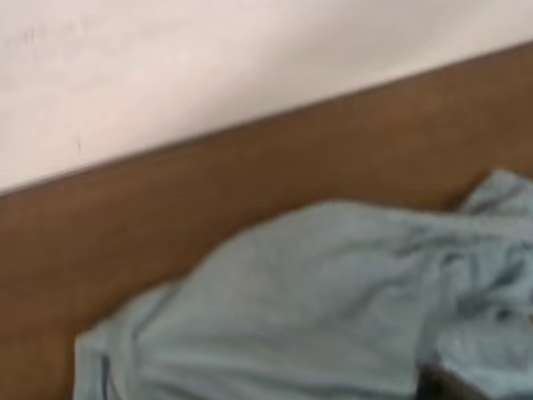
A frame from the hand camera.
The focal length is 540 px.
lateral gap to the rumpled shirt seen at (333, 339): 8.8 centimeters to the right
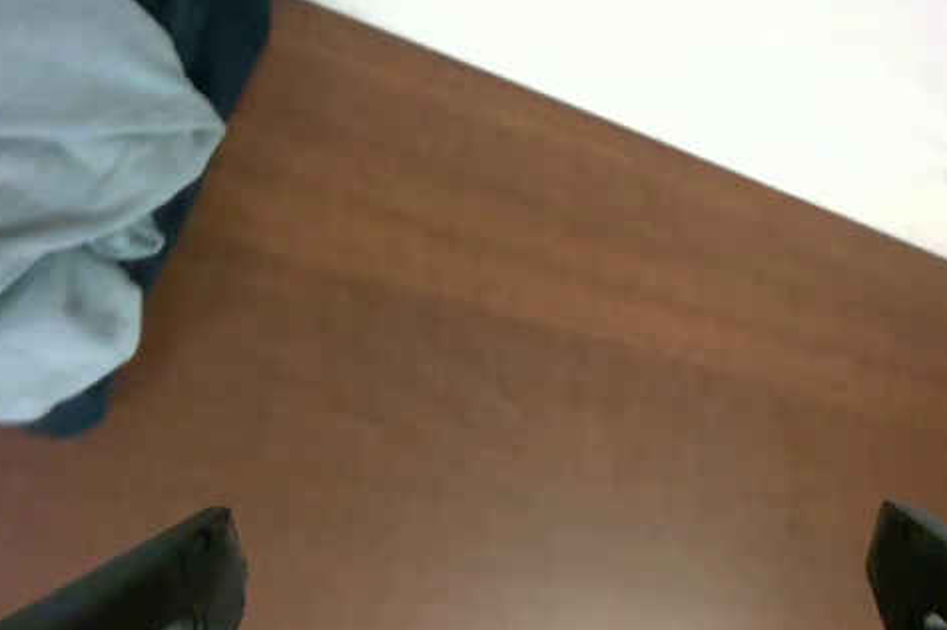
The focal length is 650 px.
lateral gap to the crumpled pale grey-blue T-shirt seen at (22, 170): 20.9 centimeters to the left
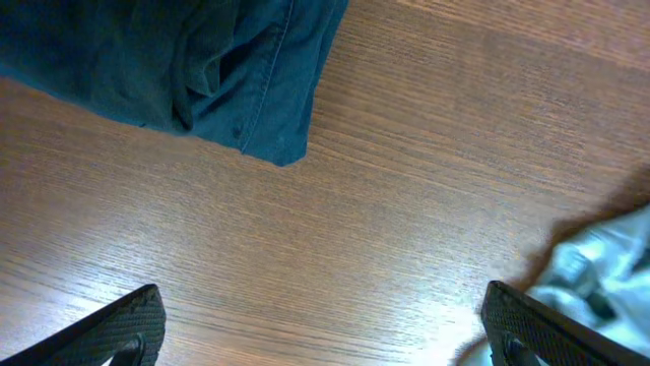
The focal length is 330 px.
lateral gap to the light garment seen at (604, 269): 20.9 centimeters to the right
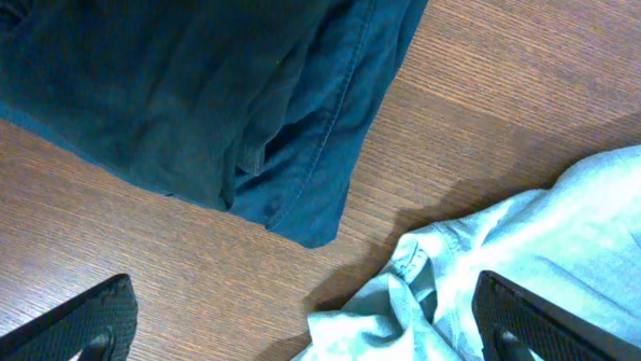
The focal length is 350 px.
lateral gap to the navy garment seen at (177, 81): 5.6 centimeters to the left
